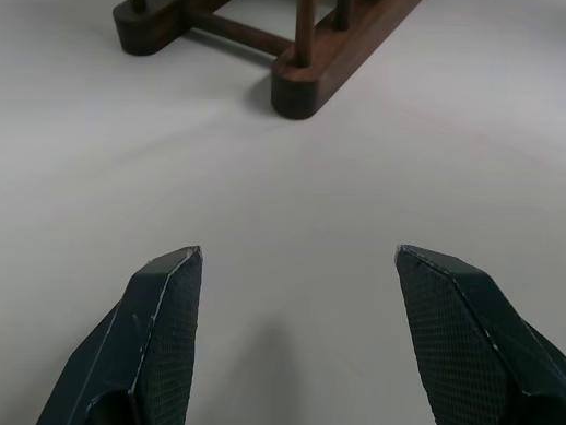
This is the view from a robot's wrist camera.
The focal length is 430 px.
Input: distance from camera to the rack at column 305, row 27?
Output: 18.0 cm
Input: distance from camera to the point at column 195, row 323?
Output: 9.8 cm
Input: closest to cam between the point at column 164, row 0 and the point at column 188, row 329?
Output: the point at column 188, row 329
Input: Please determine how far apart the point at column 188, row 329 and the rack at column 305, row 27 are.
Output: 13.9 cm
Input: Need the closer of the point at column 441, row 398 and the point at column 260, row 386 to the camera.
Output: the point at column 441, row 398
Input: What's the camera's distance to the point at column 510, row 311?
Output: 7.1 cm
